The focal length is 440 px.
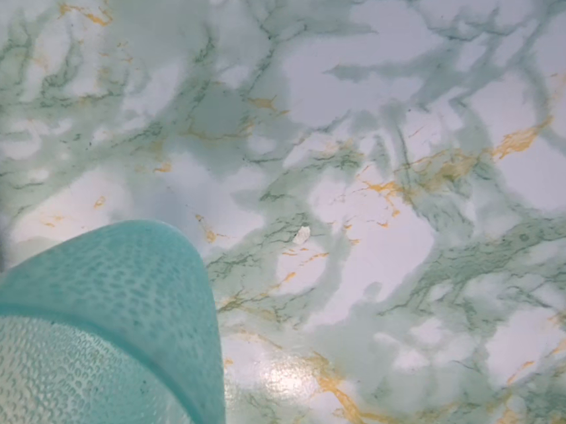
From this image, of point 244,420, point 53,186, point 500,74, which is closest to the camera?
point 53,186

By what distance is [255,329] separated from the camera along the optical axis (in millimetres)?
248

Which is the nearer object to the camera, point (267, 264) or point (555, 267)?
point (267, 264)

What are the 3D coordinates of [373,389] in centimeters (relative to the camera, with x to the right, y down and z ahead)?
(4.8, 9.4, 26.7)

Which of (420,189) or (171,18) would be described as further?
(420,189)

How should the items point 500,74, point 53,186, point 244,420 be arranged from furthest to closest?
1. point 500,74
2. point 244,420
3. point 53,186

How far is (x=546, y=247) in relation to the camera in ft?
0.931

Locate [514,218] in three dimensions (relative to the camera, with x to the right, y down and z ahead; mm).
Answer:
(124, 4, 278)

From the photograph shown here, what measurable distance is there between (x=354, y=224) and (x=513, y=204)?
3.54 inches

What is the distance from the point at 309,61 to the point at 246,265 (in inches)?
4.26

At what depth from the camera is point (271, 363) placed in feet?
0.827

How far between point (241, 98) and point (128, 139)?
2.51 inches

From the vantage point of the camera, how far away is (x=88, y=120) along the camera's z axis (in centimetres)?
22.0

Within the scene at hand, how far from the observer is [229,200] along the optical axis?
24.0cm

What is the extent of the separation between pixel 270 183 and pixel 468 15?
0.445 ft

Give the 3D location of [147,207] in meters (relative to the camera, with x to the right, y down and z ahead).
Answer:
(-0.073, -0.003, 0.230)

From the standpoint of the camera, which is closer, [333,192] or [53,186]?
[53,186]

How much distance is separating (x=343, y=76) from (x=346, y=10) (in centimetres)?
3.2

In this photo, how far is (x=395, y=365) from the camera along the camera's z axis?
0.269 metres

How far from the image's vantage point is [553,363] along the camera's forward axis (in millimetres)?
290

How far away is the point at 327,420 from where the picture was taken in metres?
0.262

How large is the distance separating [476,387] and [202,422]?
23.7 centimetres

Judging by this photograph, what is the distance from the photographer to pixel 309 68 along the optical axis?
24.5 cm
